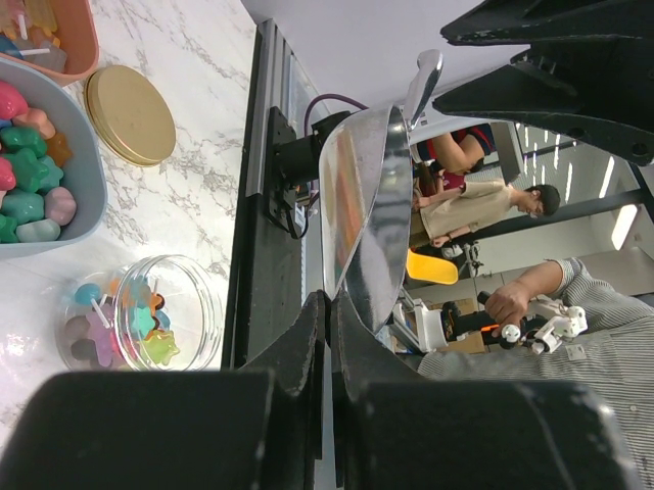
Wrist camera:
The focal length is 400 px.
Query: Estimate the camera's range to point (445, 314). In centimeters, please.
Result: 115.7 centimeters
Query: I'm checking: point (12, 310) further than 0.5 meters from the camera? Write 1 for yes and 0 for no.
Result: 0
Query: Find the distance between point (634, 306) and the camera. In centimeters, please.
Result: 93.5 centimeters
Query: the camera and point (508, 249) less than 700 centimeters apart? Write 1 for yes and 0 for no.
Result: 1
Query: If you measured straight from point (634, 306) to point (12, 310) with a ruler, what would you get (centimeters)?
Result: 114.6 centimeters
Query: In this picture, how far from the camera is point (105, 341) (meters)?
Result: 0.243 meters
